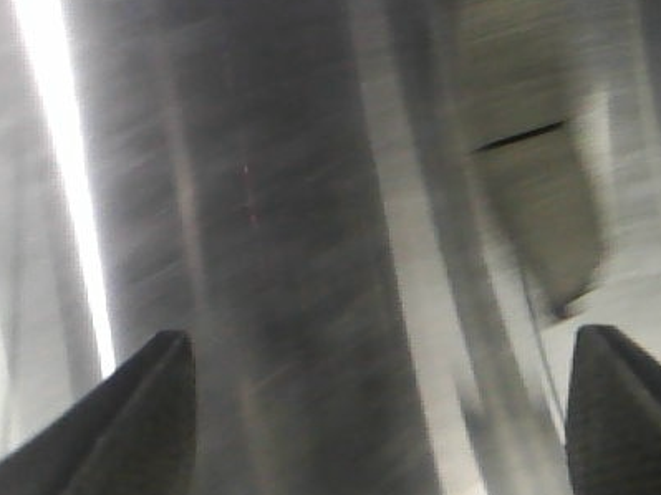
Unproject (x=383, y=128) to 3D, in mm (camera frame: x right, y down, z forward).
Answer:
(16, -35, 238)

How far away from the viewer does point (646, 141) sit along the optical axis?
0.795ft

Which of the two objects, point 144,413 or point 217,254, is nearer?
point 144,413

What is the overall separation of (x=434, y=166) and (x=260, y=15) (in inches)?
2.65

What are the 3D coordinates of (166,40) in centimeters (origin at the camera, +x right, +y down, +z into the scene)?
(-4.7, -6.0, 23.5)

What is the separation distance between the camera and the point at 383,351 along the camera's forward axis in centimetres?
24.1

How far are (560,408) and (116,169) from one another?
0.476 feet

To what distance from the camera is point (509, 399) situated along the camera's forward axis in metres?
0.242

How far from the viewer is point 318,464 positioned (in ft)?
0.797

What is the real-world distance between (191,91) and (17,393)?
0.313 ft

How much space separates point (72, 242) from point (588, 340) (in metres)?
0.165

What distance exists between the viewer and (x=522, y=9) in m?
0.235

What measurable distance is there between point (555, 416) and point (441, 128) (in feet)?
0.300

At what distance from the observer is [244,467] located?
0.792 ft

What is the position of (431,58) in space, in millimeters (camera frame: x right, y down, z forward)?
(30, -56, 237)

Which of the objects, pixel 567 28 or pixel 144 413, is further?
pixel 567 28

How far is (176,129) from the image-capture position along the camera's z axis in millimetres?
236

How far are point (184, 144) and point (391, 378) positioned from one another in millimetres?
90

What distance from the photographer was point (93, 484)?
0.282 ft

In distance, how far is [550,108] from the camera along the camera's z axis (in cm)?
23.6
